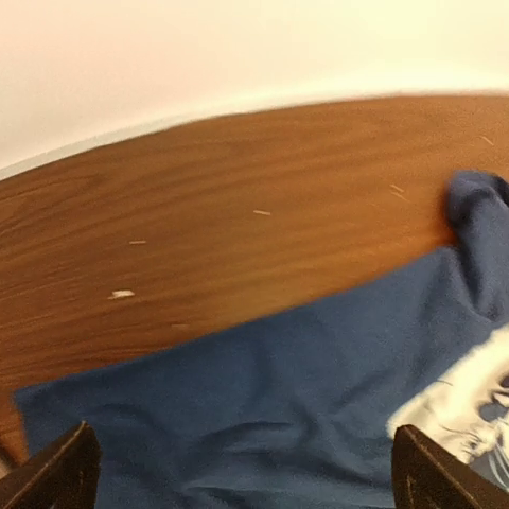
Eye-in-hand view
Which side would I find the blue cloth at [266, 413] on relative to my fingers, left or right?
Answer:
Right.
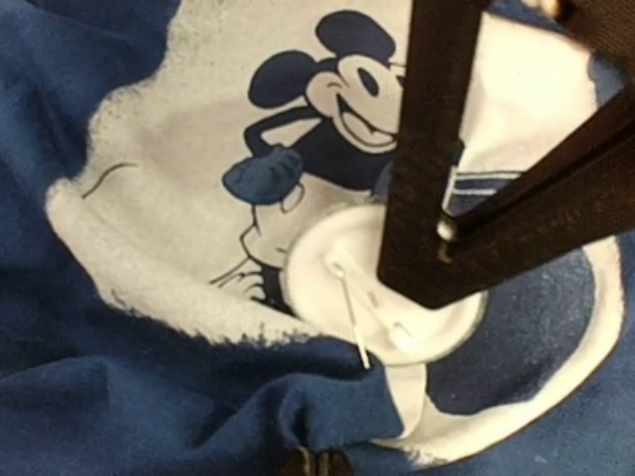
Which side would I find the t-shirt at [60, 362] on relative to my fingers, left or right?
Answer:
Left.
